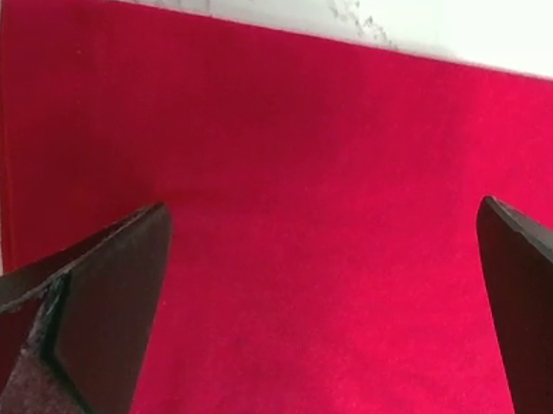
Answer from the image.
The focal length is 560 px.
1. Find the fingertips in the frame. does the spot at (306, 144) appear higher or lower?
higher
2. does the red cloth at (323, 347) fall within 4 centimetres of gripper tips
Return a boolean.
false
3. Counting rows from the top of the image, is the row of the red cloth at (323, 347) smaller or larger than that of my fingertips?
larger
